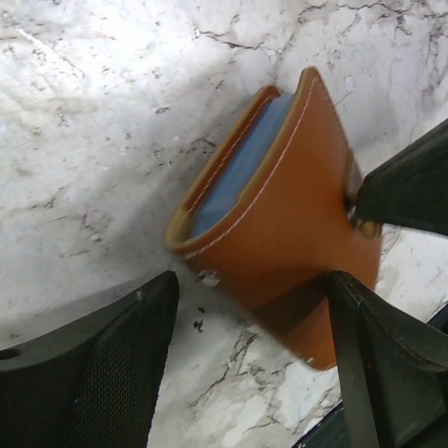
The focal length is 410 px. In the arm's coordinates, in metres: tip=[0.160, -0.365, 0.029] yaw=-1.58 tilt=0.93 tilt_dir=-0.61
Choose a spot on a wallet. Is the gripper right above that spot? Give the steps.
Wallet: at (263, 231)
Spot straight below the gripper: (251, 279)
Offset right in the picture ~ -0.014 m (measured parallel to the ground, though from here the point appears right of the landing spot)
Offset up in the picture ~ 0.022 m
Picture right, in the arm's axes = (cos(yaw), sin(yaw)) = (cos(-1.58), sin(-1.58)) = (-0.009, -1.000)
Picture up, in the arm's axes = (-sin(yaw), cos(yaw)) = (1.000, -0.009)
Move = offset right * picture right + offset up * picture up = -0.014 * (-0.009, -1.000) + 0.022 * (1.000, -0.009) = (0.022, 0.014) m
Target = tip + move = (0.160, -0.365) + (0.022, 0.014) = (0.182, -0.351) m
Distance to move = sqrt(0.022**2 + 0.014**2) = 0.026 m
Lined up (within 0.02 m)? 0.026 >= 0.02, so no
